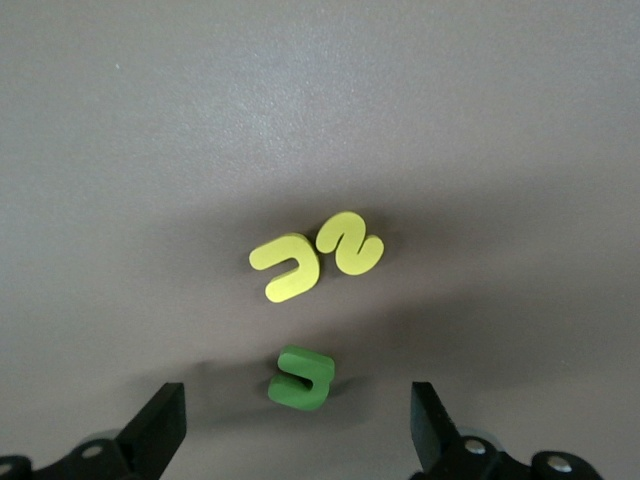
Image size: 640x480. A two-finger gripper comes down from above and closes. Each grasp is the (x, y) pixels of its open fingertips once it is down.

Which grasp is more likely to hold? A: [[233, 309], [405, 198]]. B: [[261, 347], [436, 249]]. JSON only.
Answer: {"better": "A", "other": "slips"}

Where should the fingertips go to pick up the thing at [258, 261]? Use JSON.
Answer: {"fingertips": [[219, 302], [420, 201]]}

